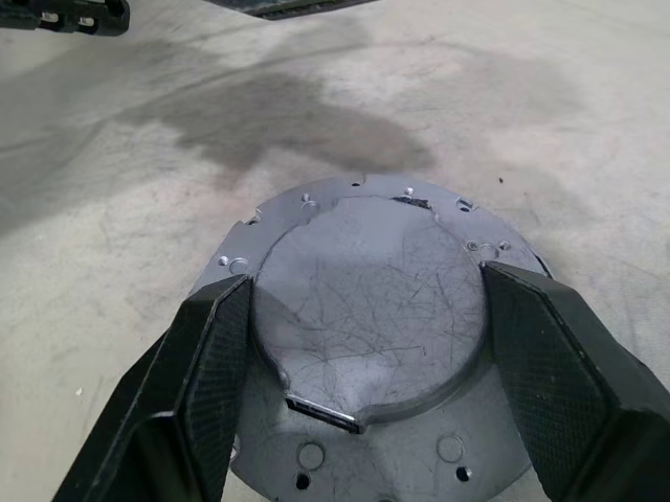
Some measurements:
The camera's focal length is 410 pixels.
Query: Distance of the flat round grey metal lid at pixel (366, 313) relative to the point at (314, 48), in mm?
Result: Approximately 224 millimeters
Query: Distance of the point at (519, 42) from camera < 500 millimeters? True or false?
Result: True
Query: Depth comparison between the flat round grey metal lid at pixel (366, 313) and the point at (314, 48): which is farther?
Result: The point at (314, 48)
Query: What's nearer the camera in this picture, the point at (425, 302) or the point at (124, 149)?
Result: The point at (425, 302)
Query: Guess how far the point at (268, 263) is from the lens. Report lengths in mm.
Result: Approximately 108 millimeters
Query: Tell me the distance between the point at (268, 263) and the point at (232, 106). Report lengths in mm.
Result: Approximately 164 millimeters
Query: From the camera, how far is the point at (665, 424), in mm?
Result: Approximately 54 millimeters
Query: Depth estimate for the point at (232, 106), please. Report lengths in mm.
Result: Approximately 241 millimeters
